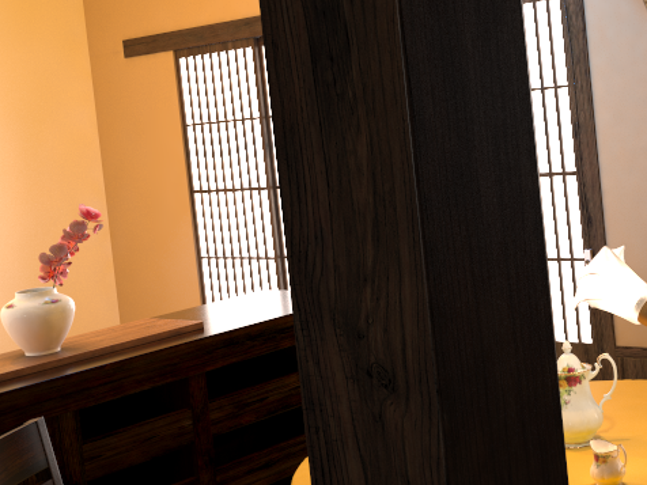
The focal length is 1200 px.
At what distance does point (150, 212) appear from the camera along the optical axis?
7.27 m

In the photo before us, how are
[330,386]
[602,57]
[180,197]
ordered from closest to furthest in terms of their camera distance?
[330,386] → [602,57] → [180,197]

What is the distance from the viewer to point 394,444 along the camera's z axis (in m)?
0.66

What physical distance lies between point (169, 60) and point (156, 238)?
1.06 m

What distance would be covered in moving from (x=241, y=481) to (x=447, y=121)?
300 cm

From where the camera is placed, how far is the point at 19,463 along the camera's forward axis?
2631 millimetres

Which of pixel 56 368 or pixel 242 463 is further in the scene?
pixel 242 463

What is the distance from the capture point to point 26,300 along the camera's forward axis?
3.29 meters

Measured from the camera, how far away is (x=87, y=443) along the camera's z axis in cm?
318

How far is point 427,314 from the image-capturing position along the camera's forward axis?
63 cm

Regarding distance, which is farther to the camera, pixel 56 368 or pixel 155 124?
pixel 155 124

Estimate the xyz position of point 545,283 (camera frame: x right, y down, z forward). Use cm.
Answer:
(13, 2, 70)

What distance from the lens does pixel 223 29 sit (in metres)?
6.57

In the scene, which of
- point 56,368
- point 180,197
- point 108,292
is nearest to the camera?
point 56,368

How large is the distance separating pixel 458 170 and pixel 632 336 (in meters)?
4.59

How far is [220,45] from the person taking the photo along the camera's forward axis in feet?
21.8

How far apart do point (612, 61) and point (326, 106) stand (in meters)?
4.46

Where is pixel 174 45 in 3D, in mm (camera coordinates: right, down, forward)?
(-834, -1113, 6877)

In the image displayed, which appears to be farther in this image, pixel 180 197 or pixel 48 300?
pixel 180 197

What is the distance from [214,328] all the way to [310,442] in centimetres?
286

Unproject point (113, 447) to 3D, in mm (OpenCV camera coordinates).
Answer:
(-534, 525, 3230)

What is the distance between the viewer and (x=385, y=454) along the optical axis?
66cm

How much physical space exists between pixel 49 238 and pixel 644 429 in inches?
196
